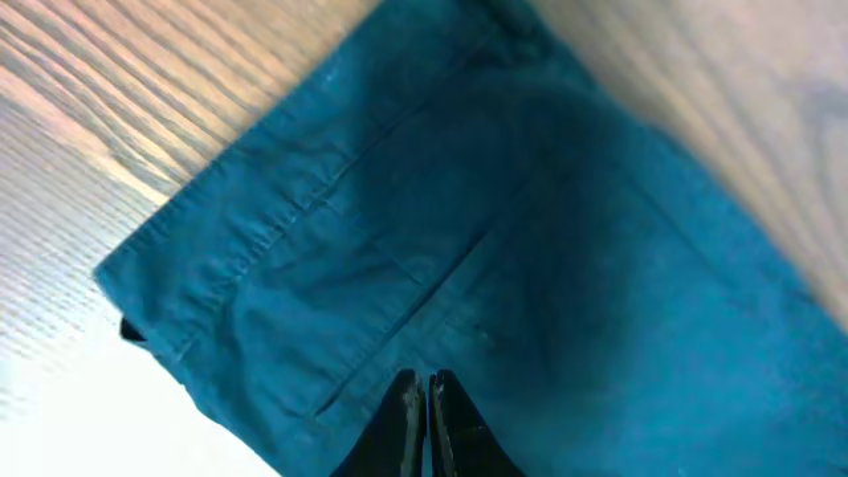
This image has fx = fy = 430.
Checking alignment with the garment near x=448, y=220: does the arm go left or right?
Right, that's it.

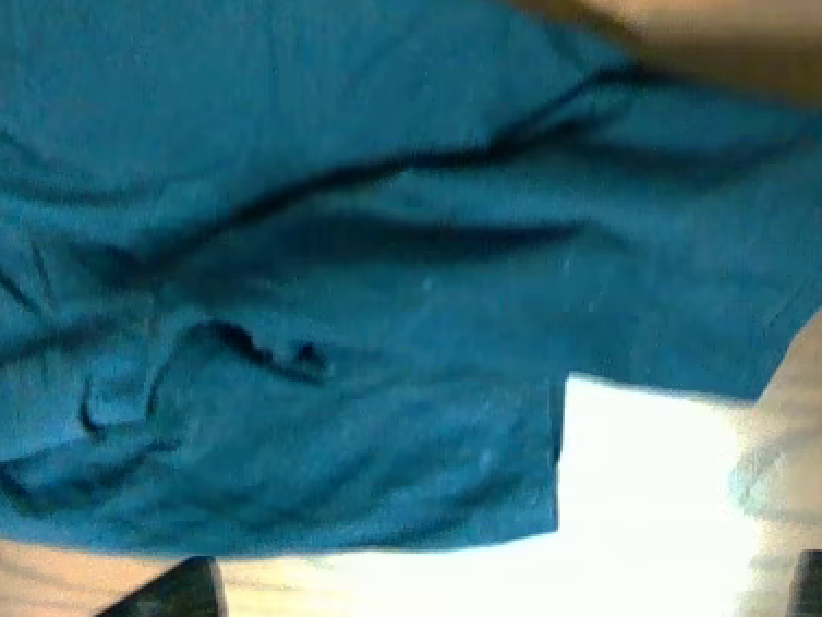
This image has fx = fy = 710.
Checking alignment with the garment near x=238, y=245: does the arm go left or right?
Left, that's it.

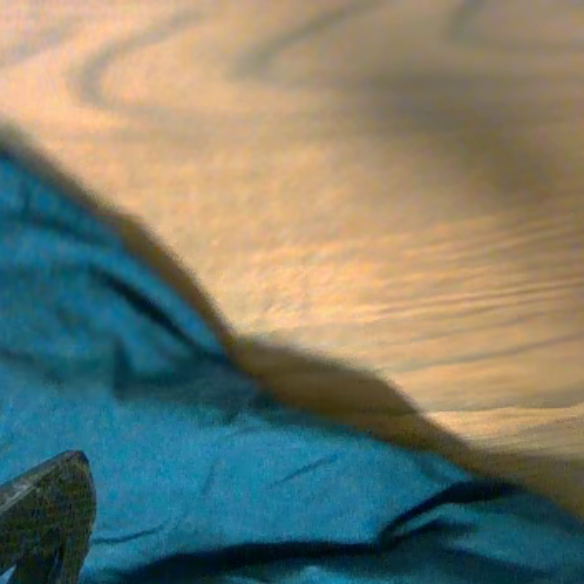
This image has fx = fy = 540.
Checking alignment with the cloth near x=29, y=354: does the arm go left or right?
Left, that's it.

